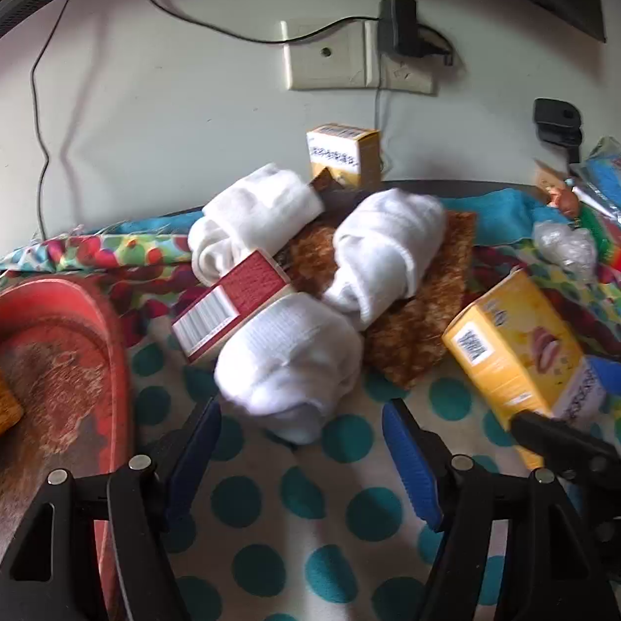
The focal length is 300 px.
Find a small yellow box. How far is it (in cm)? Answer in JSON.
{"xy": [345, 154], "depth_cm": 18.8}
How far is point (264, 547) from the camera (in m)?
0.094
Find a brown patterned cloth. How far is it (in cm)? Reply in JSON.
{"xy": [424, 315], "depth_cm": 14.2}
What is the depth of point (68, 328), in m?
0.182
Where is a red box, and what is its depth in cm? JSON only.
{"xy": [232, 305], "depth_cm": 13.3}
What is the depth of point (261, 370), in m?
0.105
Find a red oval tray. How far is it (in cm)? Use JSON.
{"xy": [63, 334], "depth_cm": 17.8}
